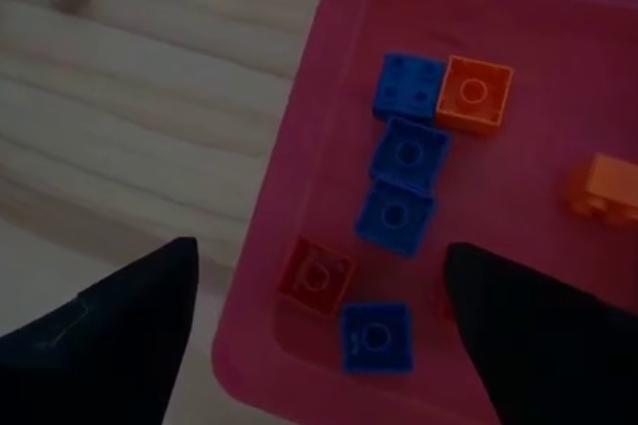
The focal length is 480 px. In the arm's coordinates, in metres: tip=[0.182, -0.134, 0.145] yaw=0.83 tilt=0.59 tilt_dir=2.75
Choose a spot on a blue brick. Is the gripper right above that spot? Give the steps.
Blue brick: pixel (374, 321)
Spot straight below the gripper: (366, 262)
Offset right in the picture ≈ 0.004 m
Offset up in the picture ≈ -0.029 m
Picture right, in the arm's axes = (cos(yaw), sin(yaw)) = (cos(0.83), sin(0.83)) = (0.675, 0.738)
Picture up, in the arm's axes = (-sin(yaw), cos(yaw)) = (-0.738, 0.675)
Move = offset right × picture right + offset up × picture up = 0.004 × (0.675, 0.738) + (-0.029) × (-0.738, 0.675) = (0.024, -0.017) m
New position = tip + move = (0.182, -0.134) + (0.024, -0.017) = (0.206, -0.151) m
Distance to move = √(0.024² + (-0.017)²) = 0.029 m
Lined up (within 0.02 m)? 0.029 ≥ 0.02, so no
